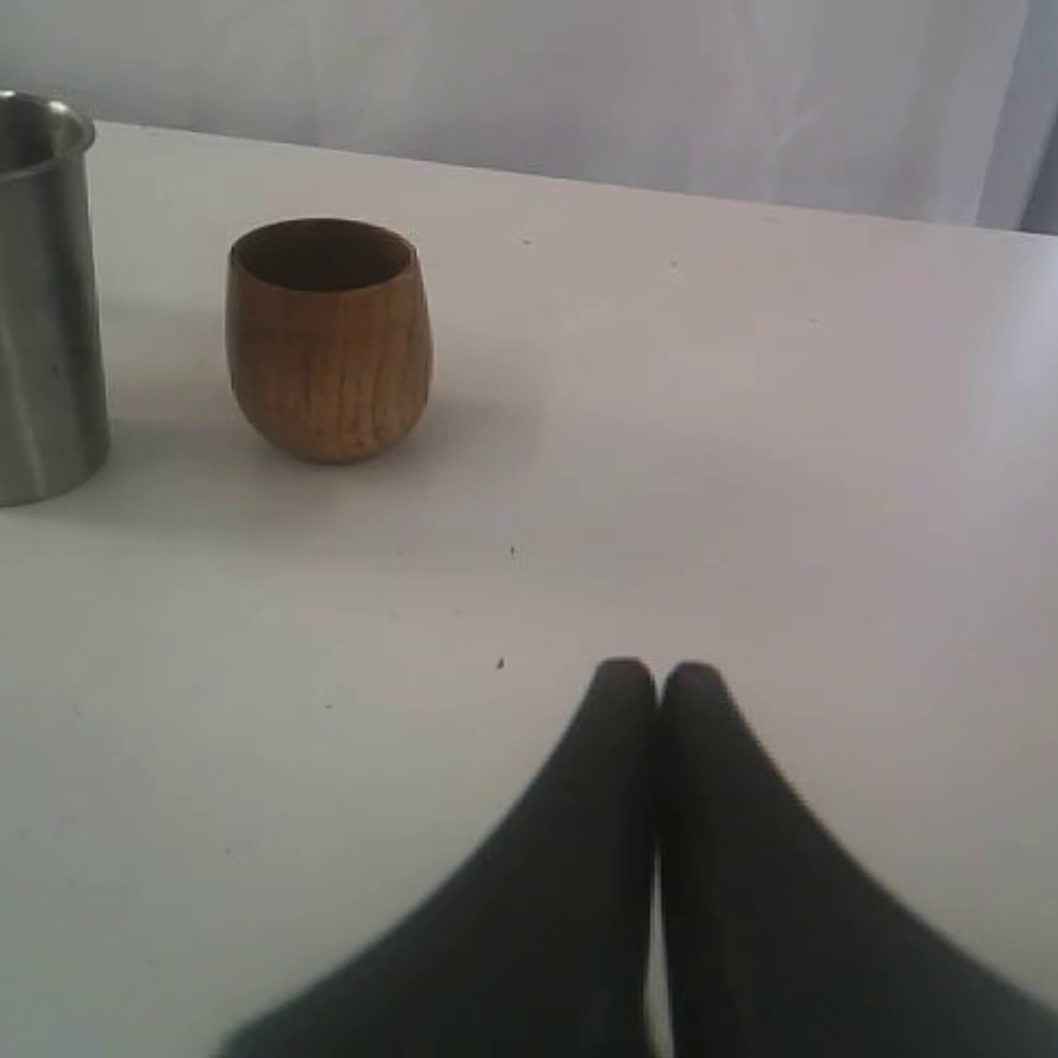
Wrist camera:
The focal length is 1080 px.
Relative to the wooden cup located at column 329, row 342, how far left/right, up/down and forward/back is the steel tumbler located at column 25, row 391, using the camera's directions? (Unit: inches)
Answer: left 3.7, down 0.9, back 1.4
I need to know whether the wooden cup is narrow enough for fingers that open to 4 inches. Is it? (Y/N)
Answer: Y
